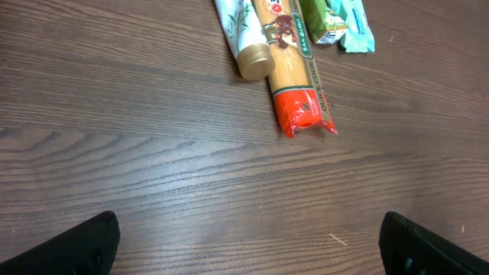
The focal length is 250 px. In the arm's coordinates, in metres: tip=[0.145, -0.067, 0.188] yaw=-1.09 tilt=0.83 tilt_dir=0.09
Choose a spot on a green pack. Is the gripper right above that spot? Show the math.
Green pack: at (326, 25)
Where the gripper would land: (173, 217)
Error right in the picture: about 0.203 m
Error up in the picture: about 0.291 m
Picture right, in the arm's axes = (cos(yaw), sin(yaw)) = (cos(-1.09), sin(-1.09)) = (0.462, -0.887)
Picture up, in the arm's axes = (-sin(yaw), cos(yaw)) = (0.887, 0.462)
Move = error right * picture right + error up * picture up = 0.203 * (0.462, -0.887) + 0.291 * (0.887, 0.462) = (0.352, -0.046) m
New position = tip + move = (0.145, -0.067) + (0.352, -0.046) = (0.497, -0.113) m
Distance to move = sqrt(0.352^2 + (-0.046)^2) = 0.355 m
Lined up (within 0.02 m)? 0.355 >= 0.02, so no
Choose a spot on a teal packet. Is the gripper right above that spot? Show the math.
Teal packet: at (357, 41)
Where the gripper would land: (173, 217)
Error right in the picture: about 0.286 m
Error up in the picture: about 0.299 m
Picture right, in the arm's axes = (cos(yaw), sin(yaw)) = (cos(-1.09), sin(-1.09)) = (0.462, -0.887)
Picture up, in the arm's axes = (-sin(yaw), cos(yaw)) = (0.887, 0.462)
Move = error right * picture right + error up * picture up = 0.286 * (0.462, -0.887) + 0.299 * (0.887, 0.462) = (0.397, -0.116) m
New position = tip + move = (0.145, -0.067) + (0.397, -0.116) = (0.542, -0.183) m
Distance to move = sqrt(0.397^2 + (-0.116)^2) = 0.414 m
Lined up (within 0.02 m)? 0.414 >= 0.02, so no
